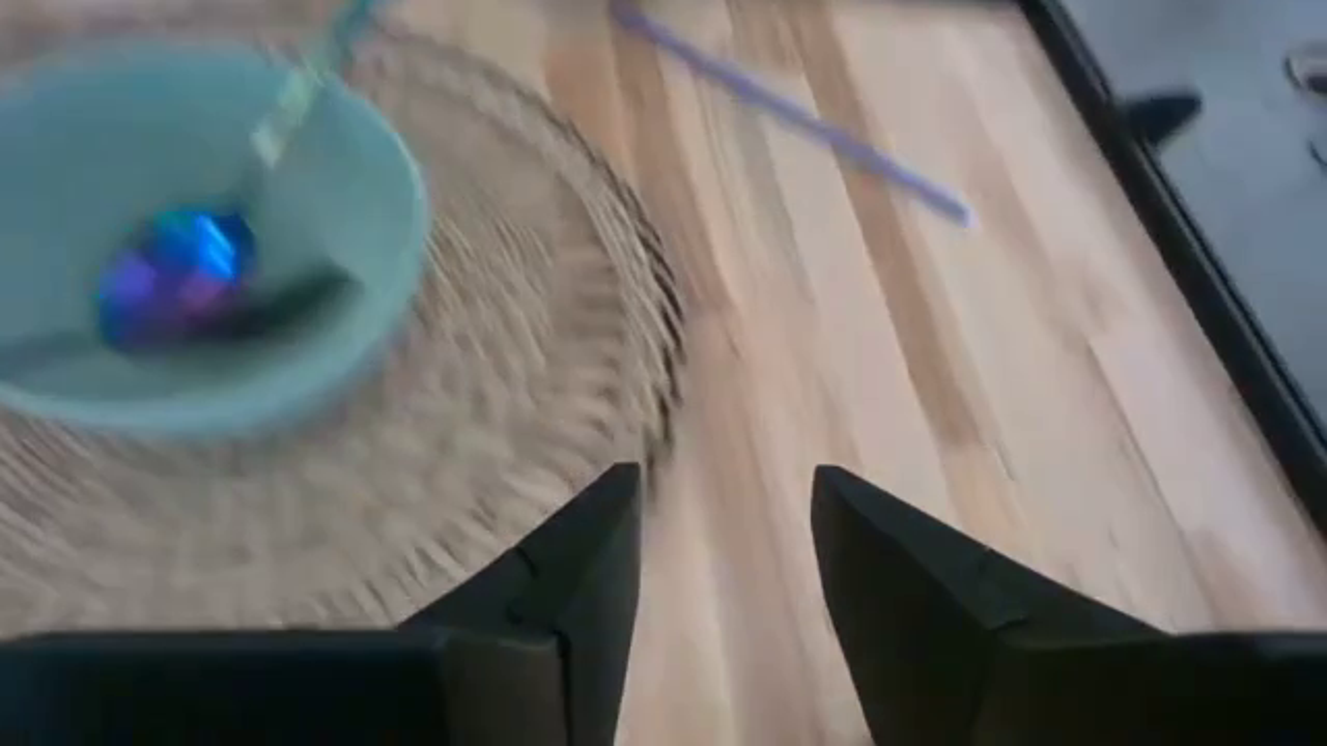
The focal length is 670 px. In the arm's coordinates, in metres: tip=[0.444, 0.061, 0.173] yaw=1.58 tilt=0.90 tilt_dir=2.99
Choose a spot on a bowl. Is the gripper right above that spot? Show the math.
Bowl: at (125, 374)
Where the gripper would land: (597, 646)
Offset right in the image ≈ -0.181 m
Offset up in the image ≈ 0.081 m
Image right, in the arm's axes = (cos(yaw), sin(yaw)) = (cos(1.58), sin(1.58)) = (-0.009, 1.000)
Image up, in the arm's axes = (-sin(yaw), cos(yaw)) = (-1.000, -0.009)
Move = offset right · image right + offset up · image up = -0.181 · (-0.009, 1.000) + 0.081 · (-1.000, -0.009) = (-0.079, -0.182) m
Goal = tip + move = (0.444, 0.061) + (-0.079, -0.182) = (0.365, -0.121) m
Length of the move = √((-0.079)² + (-0.182)²) = 0.198 m
Lined up (within 0.02 m)? 0.198 ≥ 0.02, so no
